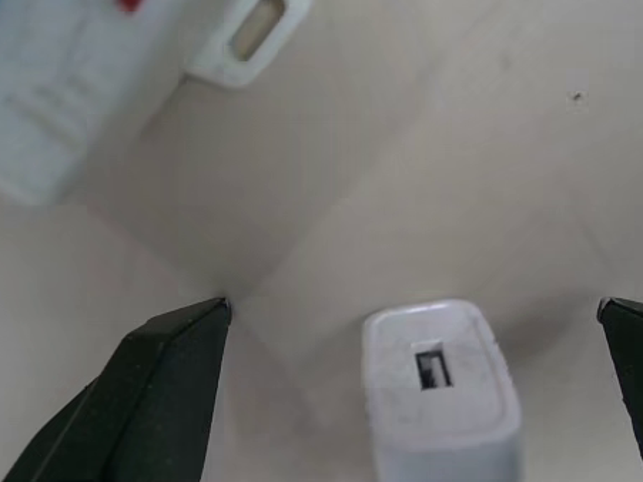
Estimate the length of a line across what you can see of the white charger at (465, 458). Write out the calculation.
True size ≈ 2.1 cm
Opposite edges: (377, 471), (521, 450)
Apparent size = sqrt((521 - 377)^2 + (471 - 450)^2) = 146 px
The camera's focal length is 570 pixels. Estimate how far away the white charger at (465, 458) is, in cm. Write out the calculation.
Depth = focal length * true size / apparent size = 570 * 2.1 / 146 = 8.2 cm
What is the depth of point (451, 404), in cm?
8.3
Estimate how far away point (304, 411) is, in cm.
11.3
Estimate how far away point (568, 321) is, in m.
0.107
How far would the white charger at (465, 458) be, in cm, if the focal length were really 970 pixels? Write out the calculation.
Depth = focal length * true size / apparent size = 970 * 2.1 / 146 = 14.0 cm
